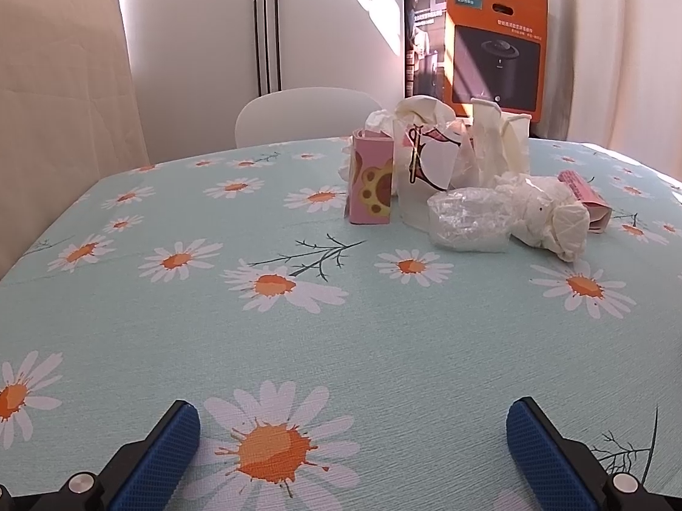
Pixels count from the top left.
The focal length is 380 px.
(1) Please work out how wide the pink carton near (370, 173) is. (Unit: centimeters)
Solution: about 2.8 cm
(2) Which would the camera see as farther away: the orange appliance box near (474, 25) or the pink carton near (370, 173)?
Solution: the orange appliance box
